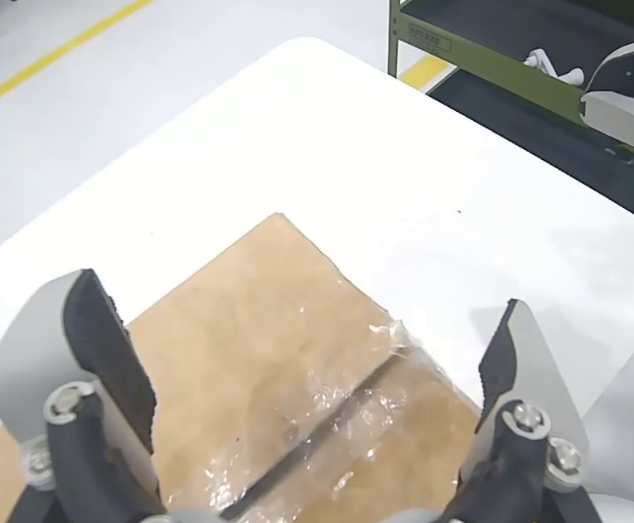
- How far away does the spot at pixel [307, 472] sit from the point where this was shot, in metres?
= 0.184
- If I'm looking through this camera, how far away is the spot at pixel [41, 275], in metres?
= 0.465
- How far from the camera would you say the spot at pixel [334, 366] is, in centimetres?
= 20.6
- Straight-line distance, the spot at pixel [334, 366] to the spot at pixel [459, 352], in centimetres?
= 20.0
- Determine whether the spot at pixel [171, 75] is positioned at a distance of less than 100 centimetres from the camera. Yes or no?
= no
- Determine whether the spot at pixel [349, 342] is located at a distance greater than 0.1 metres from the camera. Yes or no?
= yes
